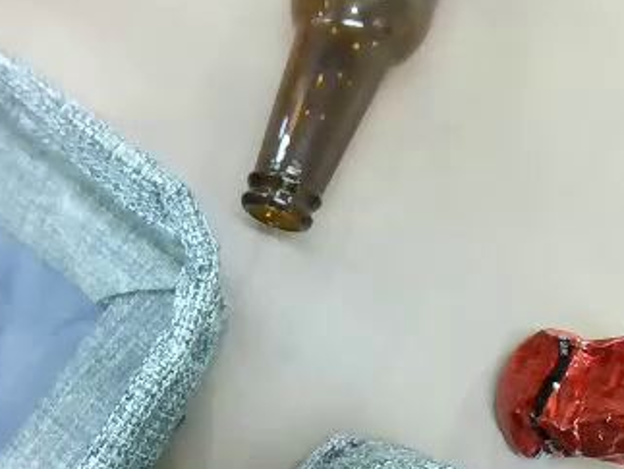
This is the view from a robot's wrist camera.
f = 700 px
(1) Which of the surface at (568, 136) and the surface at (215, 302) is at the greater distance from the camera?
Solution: surface at (568, 136)
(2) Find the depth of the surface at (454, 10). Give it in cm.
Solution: 31
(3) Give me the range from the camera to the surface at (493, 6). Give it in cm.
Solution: 31
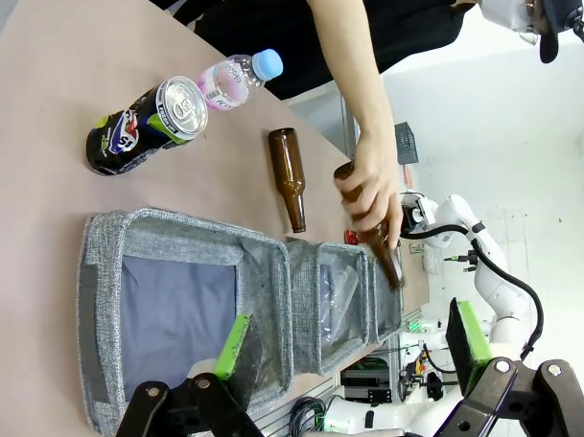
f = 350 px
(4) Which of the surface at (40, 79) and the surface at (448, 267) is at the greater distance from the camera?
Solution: surface at (448, 267)
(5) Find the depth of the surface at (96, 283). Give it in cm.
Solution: 27
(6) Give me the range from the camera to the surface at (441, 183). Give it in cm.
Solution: 337
